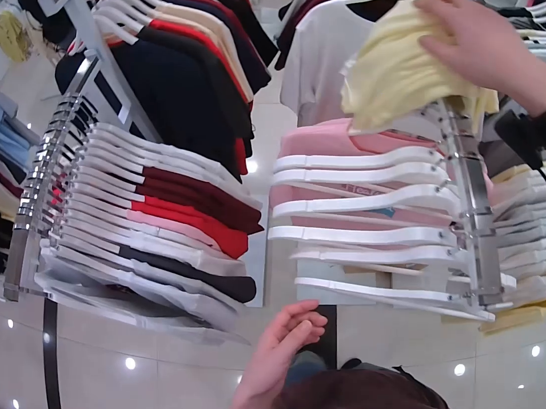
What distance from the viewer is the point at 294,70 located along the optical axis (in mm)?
638

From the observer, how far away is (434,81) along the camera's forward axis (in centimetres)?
31.8

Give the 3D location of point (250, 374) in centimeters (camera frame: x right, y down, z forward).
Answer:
(-3.7, 22.6, 36.6)

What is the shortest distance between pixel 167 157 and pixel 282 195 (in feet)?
1.066

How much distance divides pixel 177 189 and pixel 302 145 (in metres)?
0.248

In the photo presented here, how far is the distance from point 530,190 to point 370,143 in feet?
1.264

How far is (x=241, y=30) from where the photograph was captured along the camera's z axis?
1.868 feet

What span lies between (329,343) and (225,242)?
1068mm

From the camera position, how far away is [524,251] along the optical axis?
46.5 centimetres

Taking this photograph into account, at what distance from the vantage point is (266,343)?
383mm

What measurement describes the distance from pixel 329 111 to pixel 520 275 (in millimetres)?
579

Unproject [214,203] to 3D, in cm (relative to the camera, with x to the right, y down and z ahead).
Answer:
(-11.2, -0.2, 58.4)

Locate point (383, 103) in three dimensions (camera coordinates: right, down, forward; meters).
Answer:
(0.157, -0.150, 0.409)

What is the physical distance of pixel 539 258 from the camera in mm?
436

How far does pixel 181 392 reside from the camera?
145.9 cm

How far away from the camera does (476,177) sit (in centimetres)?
27.5

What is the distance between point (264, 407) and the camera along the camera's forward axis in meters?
0.362
